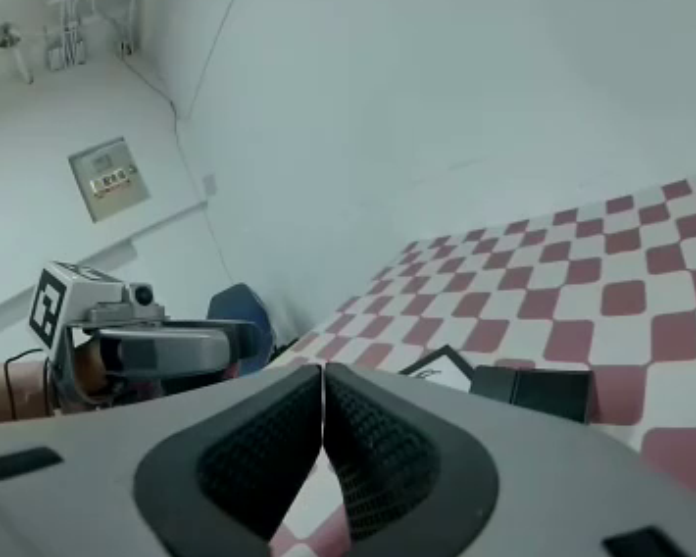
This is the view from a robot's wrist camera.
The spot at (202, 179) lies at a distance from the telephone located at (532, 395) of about 8.0 ft.
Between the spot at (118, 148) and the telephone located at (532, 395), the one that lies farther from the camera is the spot at (118, 148).
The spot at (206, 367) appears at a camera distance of 0.6 ft.
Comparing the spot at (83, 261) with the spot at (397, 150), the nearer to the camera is the spot at (397, 150).
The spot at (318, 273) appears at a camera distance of 5.6 ft.
